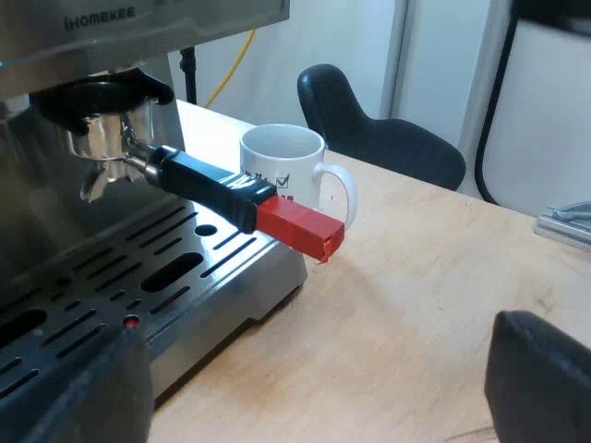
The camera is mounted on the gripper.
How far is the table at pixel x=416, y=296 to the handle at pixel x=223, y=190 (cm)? about 25 cm
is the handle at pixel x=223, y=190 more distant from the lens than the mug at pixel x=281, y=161 no
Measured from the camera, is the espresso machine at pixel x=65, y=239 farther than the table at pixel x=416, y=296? no
